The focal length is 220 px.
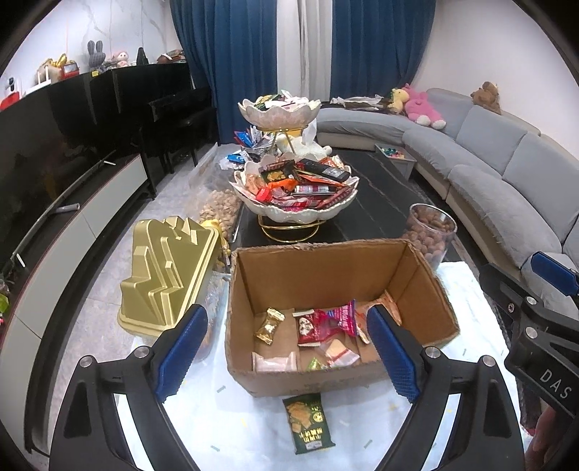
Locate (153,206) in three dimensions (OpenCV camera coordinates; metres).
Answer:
(-0.988, -0.294, 1.414)

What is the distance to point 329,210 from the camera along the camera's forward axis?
406 millimetres

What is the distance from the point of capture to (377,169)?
79.6 cm

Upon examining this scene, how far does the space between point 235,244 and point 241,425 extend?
1.225ft

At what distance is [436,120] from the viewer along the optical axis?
1518mm

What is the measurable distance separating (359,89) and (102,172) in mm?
2585

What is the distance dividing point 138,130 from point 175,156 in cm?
73.7

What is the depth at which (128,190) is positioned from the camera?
45.83 inches

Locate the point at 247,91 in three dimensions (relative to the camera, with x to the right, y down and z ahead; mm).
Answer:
(-424, -1651, 1930)

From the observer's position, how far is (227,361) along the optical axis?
0.163 metres

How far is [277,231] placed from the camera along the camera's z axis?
518 millimetres

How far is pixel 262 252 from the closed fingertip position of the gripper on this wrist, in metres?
0.140

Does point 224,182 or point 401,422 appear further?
point 224,182

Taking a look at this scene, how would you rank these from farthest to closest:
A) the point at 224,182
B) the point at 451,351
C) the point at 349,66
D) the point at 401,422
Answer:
the point at 349,66 → the point at 224,182 → the point at 451,351 → the point at 401,422

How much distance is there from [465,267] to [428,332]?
1.068 ft

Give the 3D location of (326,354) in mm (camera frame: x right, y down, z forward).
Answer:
(58, 160, 297)

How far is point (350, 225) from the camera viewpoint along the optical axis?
1.760 feet

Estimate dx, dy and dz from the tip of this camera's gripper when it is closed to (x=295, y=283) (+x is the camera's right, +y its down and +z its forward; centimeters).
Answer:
(1.2, 1.7, 17.6)

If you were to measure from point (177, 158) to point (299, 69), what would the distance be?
1.562 meters

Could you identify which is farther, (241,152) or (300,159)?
(241,152)

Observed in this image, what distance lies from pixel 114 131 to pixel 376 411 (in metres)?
1.979

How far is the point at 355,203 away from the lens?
2.001ft

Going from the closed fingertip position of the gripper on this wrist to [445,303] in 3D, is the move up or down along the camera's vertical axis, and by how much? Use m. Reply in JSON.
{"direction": "down", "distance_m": 0.029}

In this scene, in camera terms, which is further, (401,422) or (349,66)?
(349,66)

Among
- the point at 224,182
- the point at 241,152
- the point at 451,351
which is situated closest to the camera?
the point at 451,351

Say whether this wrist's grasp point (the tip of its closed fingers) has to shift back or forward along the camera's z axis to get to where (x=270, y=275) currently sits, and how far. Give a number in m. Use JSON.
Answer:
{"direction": "forward", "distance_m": 0.160}

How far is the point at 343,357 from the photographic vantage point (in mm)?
290
